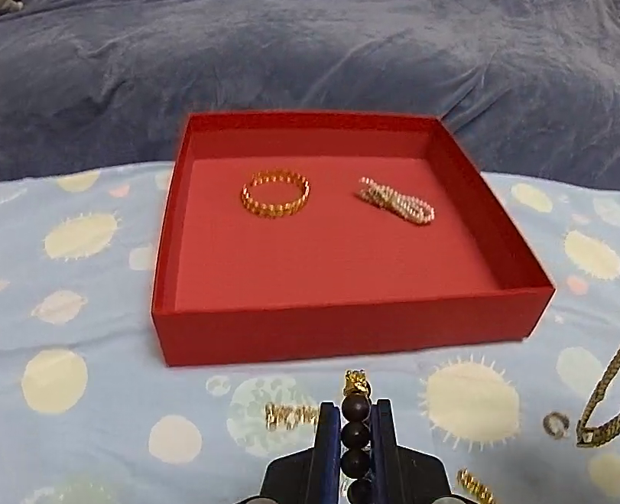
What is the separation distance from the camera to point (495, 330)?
0.284 m

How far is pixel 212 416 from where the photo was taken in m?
0.244

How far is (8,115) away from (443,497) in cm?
94.4

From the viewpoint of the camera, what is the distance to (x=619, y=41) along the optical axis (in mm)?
1033

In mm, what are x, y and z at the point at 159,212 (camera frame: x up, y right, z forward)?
(34, -124, 376)

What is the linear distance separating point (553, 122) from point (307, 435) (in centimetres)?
88.5

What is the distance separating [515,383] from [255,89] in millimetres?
678

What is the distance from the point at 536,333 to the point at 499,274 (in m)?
0.053

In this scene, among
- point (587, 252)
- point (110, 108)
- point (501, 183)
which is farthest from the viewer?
point (110, 108)

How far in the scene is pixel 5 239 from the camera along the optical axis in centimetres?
33.7

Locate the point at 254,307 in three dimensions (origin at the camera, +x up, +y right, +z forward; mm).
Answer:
(-28, -29, 241)

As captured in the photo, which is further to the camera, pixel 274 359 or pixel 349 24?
pixel 349 24

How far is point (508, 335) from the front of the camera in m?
0.292

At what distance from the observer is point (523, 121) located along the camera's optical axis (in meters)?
0.862

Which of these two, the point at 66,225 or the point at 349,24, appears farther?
the point at 349,24

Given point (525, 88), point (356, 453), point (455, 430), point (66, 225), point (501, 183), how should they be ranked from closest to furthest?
point (356, 453) < point (455, 430) < point (66, 225) < point (501, 183) < point (525, 88)

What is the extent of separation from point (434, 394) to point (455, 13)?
1030 millimetres

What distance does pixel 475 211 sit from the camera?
14.76 inches

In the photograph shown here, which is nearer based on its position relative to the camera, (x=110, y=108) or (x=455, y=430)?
(x=455, y=430)

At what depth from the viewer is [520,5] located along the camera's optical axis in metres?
1.058

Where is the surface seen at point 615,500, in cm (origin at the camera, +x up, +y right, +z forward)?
(-14.4, 17.9, 20.9)

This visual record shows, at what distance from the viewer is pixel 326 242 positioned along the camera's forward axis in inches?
14.31

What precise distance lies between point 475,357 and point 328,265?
123 millimetres
